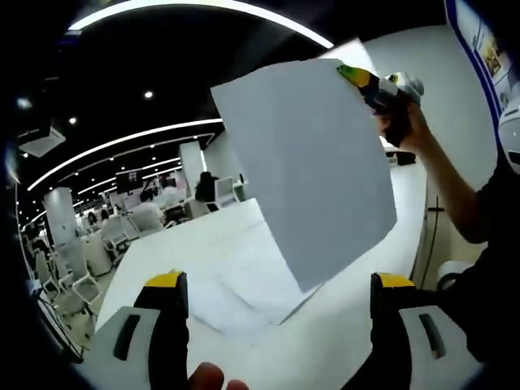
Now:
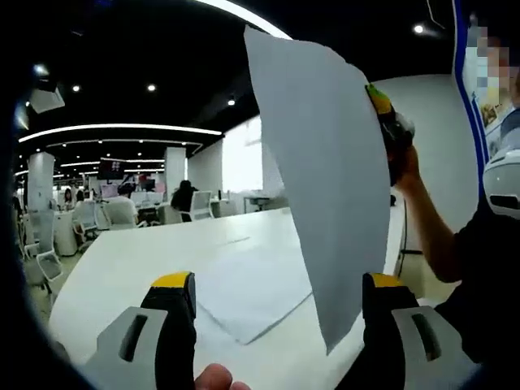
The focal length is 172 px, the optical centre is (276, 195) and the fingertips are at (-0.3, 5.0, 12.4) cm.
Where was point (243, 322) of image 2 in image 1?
[273, 302]
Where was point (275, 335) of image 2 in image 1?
[307, 311]
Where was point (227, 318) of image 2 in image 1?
[258, 300]
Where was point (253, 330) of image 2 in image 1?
[282, 311]
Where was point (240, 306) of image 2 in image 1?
[269, 287]
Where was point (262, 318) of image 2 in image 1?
[288, 297]
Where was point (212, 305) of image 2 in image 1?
[241, 290]
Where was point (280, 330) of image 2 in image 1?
[310, 307]
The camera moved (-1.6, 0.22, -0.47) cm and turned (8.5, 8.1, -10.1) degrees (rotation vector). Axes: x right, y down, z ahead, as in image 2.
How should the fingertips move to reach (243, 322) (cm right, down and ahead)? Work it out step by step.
Match in image 1: (273, 302)
Lens distortion: too large to triangulate
Estimated depth: about 21.2 cm
Right of the camera: about -5.2 cm
Down from the camera: about 19.9 cm
From the fingertips = (right, down, depth) - fingertips = (-5.2, 19.9, 21.2) - (-0.3, 5.0, 12.4) = (-4.9, 14.9, 8.8) cm
Is that point where the fingertips would close? no
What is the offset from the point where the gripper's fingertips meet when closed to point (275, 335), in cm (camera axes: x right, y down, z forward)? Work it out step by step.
Match in image 1: (307, 311)
Lens distortion: too large to triangulate
Estimated depth: about 18.7 cm
Right of the camera: about -0.2 cm
Down from the camera: about 20.2 cm
From the fingertips = (right, down, depth) - fingertips = (-0.2, 20.2, 18.7) - (-0.3, 5.0, 12.4) = (0.1, 15.2, 6.3) cm
Is that point where the fingertips would close? no
